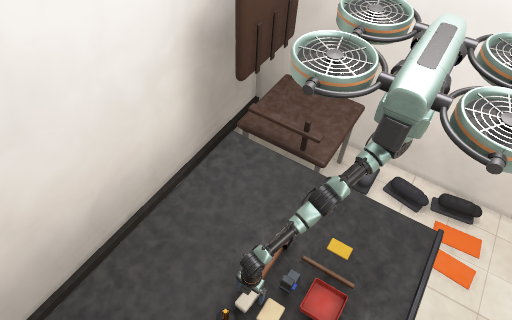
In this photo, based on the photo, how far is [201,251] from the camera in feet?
4.756

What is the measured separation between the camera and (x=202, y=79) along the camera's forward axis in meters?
2.350

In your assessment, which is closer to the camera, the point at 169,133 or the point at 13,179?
the point at 13,179

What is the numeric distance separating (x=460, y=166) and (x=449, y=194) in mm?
204

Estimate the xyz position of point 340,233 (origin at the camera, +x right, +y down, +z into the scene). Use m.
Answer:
(0.347, 0.302, 1.527)

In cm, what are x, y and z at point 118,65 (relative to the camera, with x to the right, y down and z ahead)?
(-62.9, -43.2, 170.0)

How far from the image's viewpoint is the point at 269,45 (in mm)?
2079

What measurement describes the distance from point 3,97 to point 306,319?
131.8 cm

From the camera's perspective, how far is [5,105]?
1.327 meters

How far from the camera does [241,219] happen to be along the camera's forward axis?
1.551 metres

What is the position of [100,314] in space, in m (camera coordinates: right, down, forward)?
(-0.536, 0.532, 1.281)

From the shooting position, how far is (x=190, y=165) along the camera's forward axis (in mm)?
2633

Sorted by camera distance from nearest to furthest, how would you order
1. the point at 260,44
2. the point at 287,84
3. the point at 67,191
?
the point at 67,191 → the point at 260,44 → the point at 287,84

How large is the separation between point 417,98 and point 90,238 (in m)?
1.861

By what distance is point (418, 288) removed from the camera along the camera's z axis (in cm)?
137.0

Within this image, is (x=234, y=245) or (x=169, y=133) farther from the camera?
(x=169, y=133)

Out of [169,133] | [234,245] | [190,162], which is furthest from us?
[190,162]

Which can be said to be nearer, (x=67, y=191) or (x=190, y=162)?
(x=67, y=191)

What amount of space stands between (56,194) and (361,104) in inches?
71.29

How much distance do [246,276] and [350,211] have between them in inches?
24.88

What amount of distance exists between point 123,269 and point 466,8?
2.024 meters

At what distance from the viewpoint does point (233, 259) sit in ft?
4.702

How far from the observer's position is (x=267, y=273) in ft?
4.599
